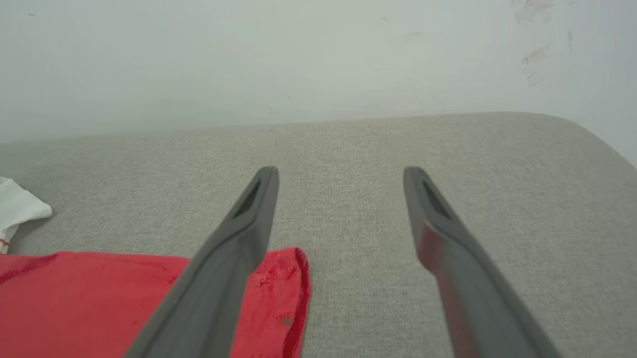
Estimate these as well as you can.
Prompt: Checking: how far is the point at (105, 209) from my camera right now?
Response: 32 centimetres

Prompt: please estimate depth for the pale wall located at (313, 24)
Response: 50 centimetres

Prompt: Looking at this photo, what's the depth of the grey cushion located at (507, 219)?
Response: 26 centimetres

